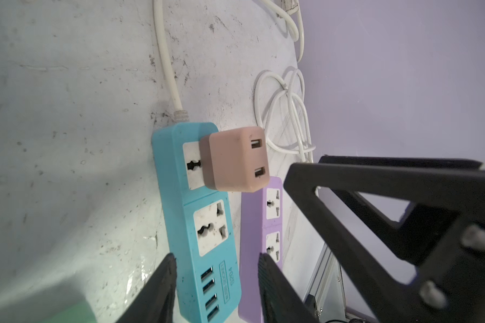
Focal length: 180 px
In a NumPy image array indexed as img[row, col] with row 0 at the top, is the row index of the blue strip larger than that of the plug? Yes.
If a loop walks image rows from top to bottom, which of the plug or the blue strip does it hit last? The blue strip.
